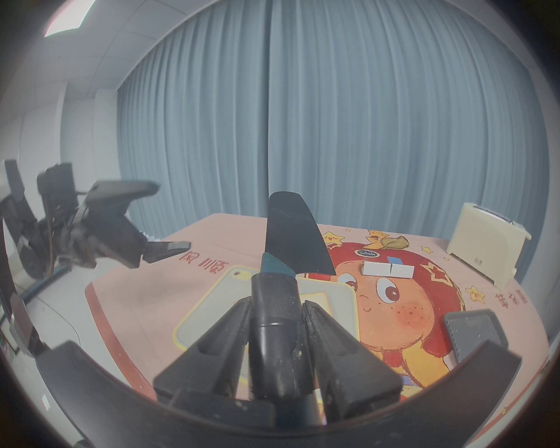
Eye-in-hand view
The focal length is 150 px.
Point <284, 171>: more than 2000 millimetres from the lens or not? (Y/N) N
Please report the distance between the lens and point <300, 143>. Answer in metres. 0.89 metres
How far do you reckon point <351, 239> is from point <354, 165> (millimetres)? 644 millimetres
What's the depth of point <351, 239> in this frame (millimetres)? 434 millimetres
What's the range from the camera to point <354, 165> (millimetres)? 857 millimetres
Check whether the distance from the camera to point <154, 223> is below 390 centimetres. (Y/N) Y
